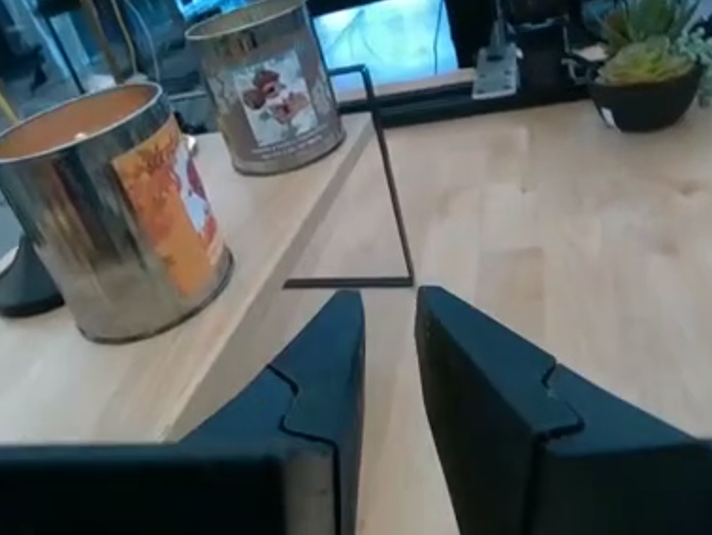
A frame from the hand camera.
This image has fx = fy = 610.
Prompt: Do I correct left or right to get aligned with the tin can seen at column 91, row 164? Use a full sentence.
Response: From the hand's current position, the tin can seen at column 91, row 164 is to the left.

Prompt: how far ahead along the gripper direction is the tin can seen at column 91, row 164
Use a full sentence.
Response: Ignoring sideways offset, the tin can seen at column 91, row 164 is ahead of the fingertips along the gripper's pointing direction by 11.1 cm.

